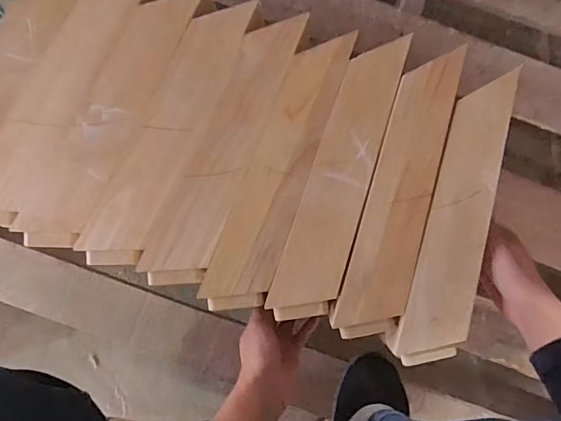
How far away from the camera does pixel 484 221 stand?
44.1 centimetres

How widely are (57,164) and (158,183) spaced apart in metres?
0.102

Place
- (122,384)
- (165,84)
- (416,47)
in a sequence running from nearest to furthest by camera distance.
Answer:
(165,84)
(416,47)
(122,384)

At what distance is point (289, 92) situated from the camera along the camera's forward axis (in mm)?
455

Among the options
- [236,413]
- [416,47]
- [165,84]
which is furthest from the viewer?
[416,47]

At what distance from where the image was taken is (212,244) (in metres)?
0.447

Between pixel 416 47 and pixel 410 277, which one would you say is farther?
pixel 416 47

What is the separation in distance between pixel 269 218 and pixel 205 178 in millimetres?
75

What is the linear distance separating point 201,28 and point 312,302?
0.296 meters

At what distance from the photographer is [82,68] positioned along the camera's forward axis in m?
0.453

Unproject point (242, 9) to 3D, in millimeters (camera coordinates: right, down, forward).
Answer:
(-38, -203, 456)

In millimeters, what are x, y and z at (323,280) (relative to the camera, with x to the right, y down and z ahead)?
(42, 68, 445)

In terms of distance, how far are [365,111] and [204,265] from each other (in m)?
0.222

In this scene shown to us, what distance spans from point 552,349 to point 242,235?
301 mm

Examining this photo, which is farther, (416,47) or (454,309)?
(416,47)

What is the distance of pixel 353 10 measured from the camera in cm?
59.5

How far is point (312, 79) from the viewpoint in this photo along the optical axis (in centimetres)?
45.6

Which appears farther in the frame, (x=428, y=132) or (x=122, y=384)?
(x=122, y=384)

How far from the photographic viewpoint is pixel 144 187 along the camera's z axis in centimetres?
45.0

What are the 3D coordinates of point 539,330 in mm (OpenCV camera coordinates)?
(237, 110, 415)

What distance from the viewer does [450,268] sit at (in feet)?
1.442

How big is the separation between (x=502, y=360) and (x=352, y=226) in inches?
11.73

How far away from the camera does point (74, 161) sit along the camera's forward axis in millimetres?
452
